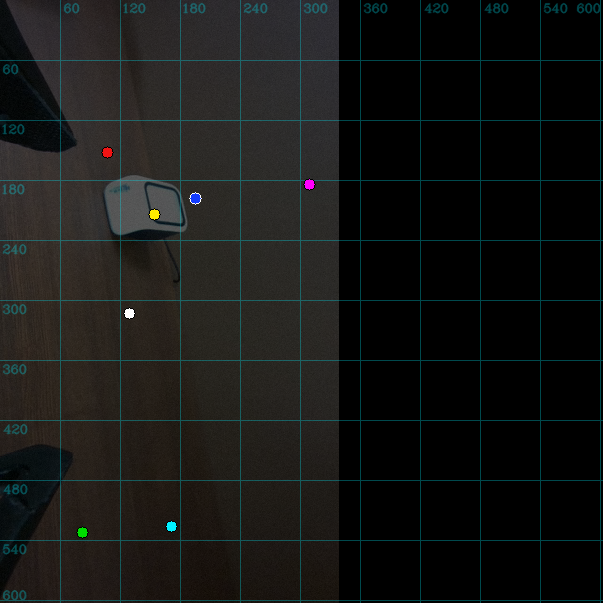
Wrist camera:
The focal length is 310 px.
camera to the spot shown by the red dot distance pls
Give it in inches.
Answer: The camera sees the spot shown by the red dot at a depth of 20.9 inches.
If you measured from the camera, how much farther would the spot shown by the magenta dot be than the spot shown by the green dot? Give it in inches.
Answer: From the viewpoint, the spot shown by the magenta dot is farther than the spot shown by the green dot by approximately 9.7 inches.
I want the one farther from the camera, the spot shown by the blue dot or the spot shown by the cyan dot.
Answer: Seen from the camera, of the spot shown by the blue dot and the spot shown by the cyan dot the further one is the spot shown by the blue dot.
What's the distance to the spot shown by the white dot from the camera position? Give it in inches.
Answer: The spot shown by the white dot sits 18.5 inches from the camera.
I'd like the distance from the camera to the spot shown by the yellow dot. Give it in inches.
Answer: The range from the camera to the spot shown by the yellow dot is 18.8 inches.
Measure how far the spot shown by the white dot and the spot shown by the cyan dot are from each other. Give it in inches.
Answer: The 3D distance between the spot shown by the white dot and the spot shown by the cyan dot comes to 12.2 inches.
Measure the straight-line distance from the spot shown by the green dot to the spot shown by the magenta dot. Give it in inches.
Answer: The estimated distance from the spot shown by the magenta dot to the spot shown by the green dot is 23.8 inches.
